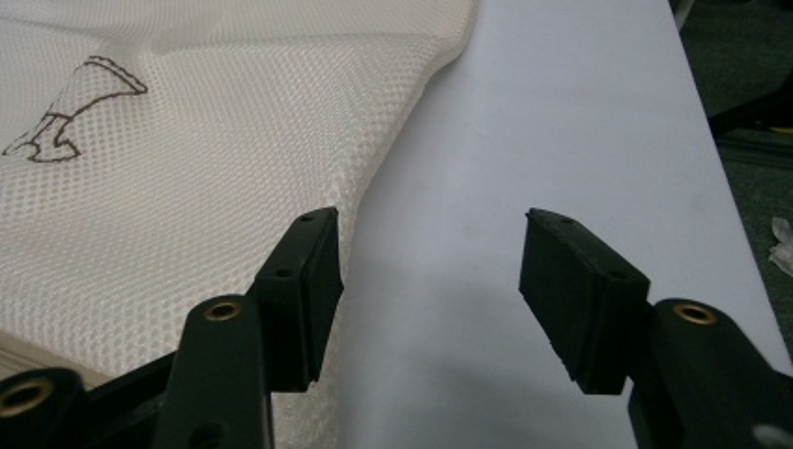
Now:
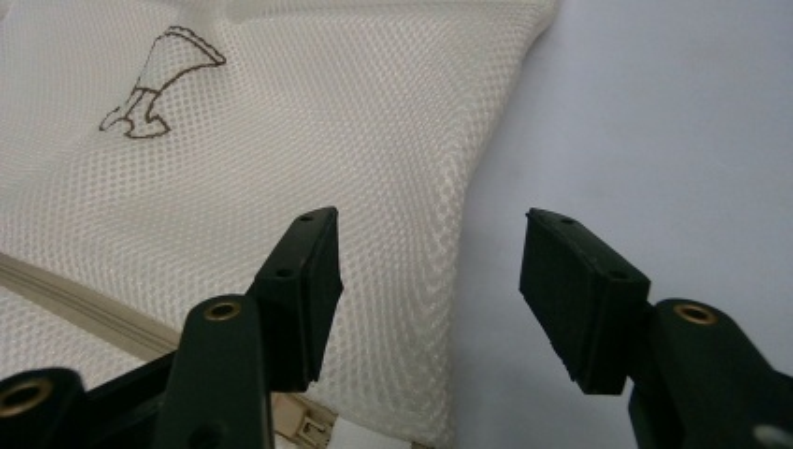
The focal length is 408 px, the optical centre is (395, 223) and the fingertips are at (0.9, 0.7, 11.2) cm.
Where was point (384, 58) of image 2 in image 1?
[295, 83]
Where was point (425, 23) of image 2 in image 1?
[333, 51]
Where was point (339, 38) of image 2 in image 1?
[255, 66]
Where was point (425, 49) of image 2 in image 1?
[332, 73]
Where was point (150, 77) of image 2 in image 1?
[63, 103]
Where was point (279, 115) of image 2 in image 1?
[195, 139]
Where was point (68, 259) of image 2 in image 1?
out of view
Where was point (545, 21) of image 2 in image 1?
[451, 52]
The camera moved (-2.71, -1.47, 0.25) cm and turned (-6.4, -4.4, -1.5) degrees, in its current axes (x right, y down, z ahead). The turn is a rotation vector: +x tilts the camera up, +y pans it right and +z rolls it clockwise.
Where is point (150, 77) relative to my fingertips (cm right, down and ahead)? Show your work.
Same point in image 1: (63, 103)
Lens distortion: small
Without the rotation = (63, 103) rotated by (6.4, 4.4, 1.5) degrees = (104, 52)
Parallax in x = 104 - 150 = -46 px
Pixels from centre = 104 - 395 = -291 px
Depth = (focal length × move right - pixels from centre × move ahead) / parallax = (408 × (-2.71) - (-291) × 0.25) / (-46) = (-1105.68 - (-72.75)) / (-46) = -1032.93 / (-46) = 22.5 cm
Right of the camera ≈ -13.6 cm
Down from the camera ≈ -8.2 cm
Offset = (right, down, depth) - fingertips = (-13.6, -8.2, 22.5) - (0.9, 0.7, 11.2) = (-14.5, -8.9, 11.3) cm
Would closing now pinch that exact spot? no
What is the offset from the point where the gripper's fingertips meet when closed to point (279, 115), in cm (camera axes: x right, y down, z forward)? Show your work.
Same point in image 1: (195, 139)
Lens distortion: small
Without the rotation = (195, 139) rotated by (6.4, 4.4, 1.5) degrees = (230, 89)
Parallax in x = 230 - 279 = -49 px
Pixels from centre = 230 - 395 = -165 px
Depth = (focal length × move right - pixels from centre × move ahead) / parallax = (408 × (-2.71) - (-165) × 0.25) / (-49) = (-1105.68 - (-41.25)) / (-49) = -1064.43 / (-49) = 21.7 cm
Right of the camera = (x - centre x) × depth / focal length = (279 - 395) × 21.7 / 408 = -6.2 cm
Down from the camera = (y - centre y) × depth / focal length = (115 - 223) × 21.7 / 408 = -5.7 cm
Offset = (right, down, depth) - fingertips = (-6.2, -5.7, 21.7) - (0.9, 0.7, 11.2) = (-7.1, -6.4, 10.5) cm
Would closing now pinch that exact spot? no
